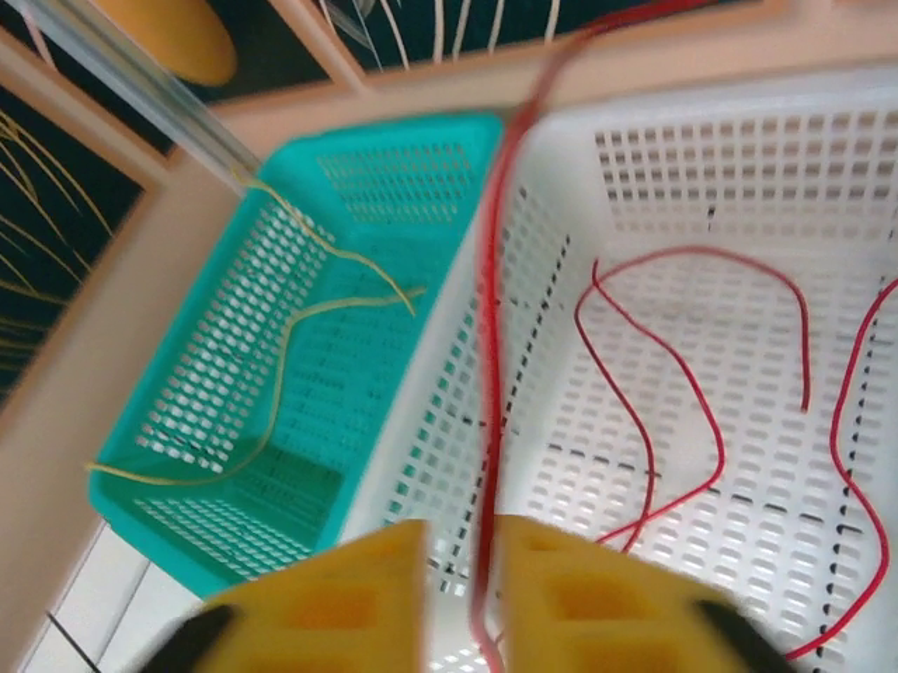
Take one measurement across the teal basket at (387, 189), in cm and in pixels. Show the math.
True size ~ 35.4 cm
Edge pixels: (182, 582), (374, 124)
Size in pixels = sqrt((374 - 182)**2 + (582 - 124)**2) = 497 px
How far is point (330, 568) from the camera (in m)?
0.073
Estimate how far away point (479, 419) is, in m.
0.343
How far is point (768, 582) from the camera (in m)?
0.274
